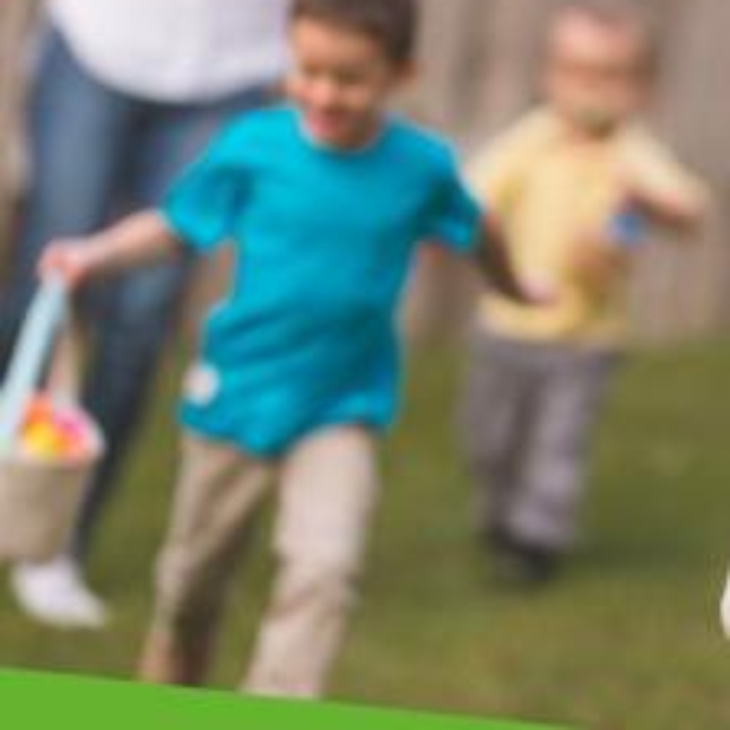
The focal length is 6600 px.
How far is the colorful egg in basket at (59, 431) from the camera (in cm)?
1062.4
